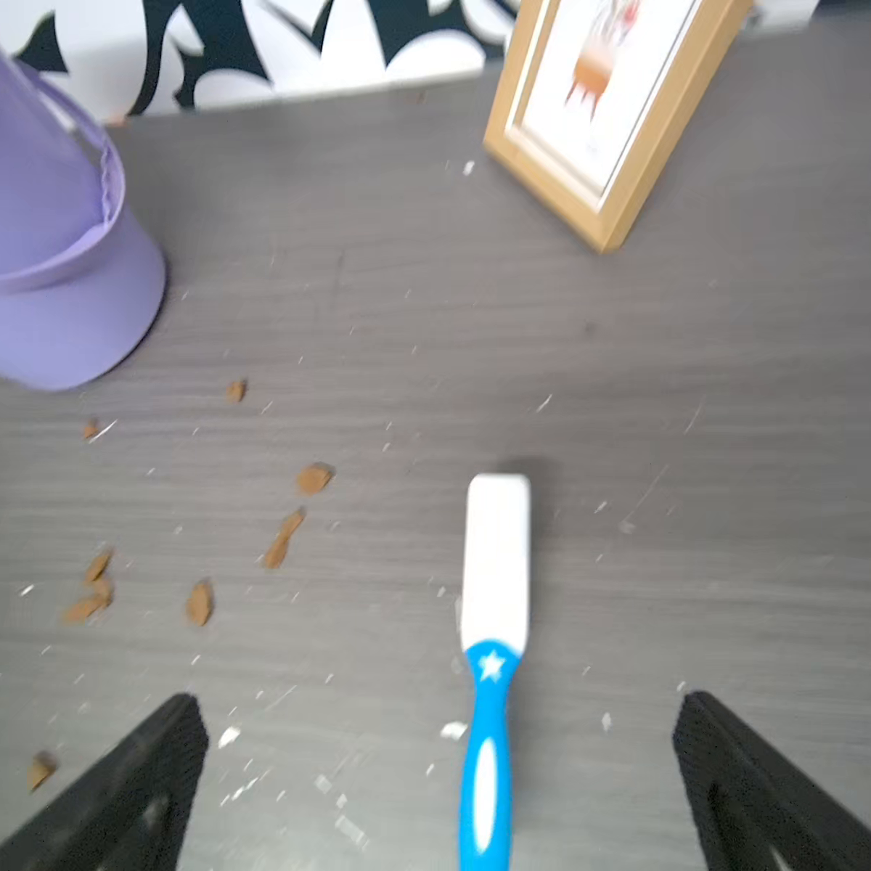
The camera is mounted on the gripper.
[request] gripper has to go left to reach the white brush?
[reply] no
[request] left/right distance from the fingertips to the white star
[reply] 0.019 meters to the right, approximately.
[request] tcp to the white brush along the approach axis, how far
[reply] That'd be 0.159 meters.
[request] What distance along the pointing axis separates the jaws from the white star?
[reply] 0.100 meters forward.
